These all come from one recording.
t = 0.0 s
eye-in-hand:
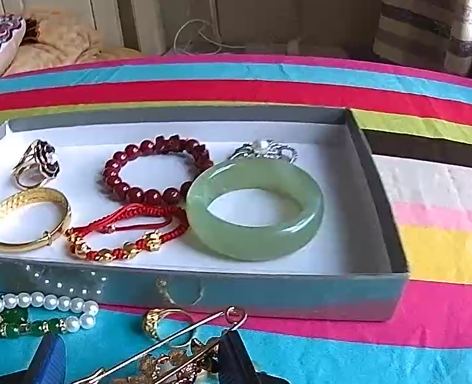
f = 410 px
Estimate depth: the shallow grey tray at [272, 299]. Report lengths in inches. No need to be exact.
7in
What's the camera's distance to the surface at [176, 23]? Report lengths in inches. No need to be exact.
45in
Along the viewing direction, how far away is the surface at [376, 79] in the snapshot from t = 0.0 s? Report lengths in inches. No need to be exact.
18in
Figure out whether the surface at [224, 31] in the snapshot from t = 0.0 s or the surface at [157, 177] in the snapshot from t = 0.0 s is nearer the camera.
the surface at [157, 177] in the snapshot from t = 0.0 s
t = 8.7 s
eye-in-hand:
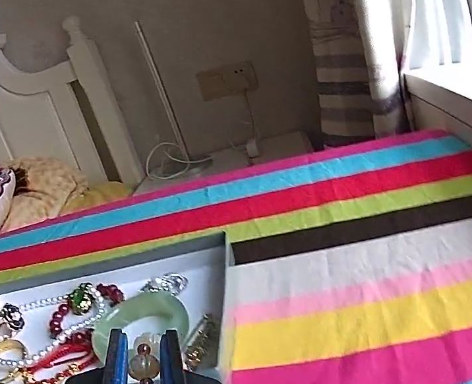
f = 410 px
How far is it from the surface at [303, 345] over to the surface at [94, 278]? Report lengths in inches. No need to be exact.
9in
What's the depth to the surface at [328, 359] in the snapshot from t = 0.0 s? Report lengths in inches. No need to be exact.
7in
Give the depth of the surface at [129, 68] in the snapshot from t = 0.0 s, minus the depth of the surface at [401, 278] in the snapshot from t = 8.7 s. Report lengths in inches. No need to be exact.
9in
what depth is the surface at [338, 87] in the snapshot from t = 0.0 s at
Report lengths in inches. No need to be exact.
17in
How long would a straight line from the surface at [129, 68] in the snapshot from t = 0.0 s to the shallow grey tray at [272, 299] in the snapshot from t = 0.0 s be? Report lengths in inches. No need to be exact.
17in
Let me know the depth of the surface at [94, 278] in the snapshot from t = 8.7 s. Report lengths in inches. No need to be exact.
15in
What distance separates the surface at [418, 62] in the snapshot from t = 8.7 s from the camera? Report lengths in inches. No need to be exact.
26in
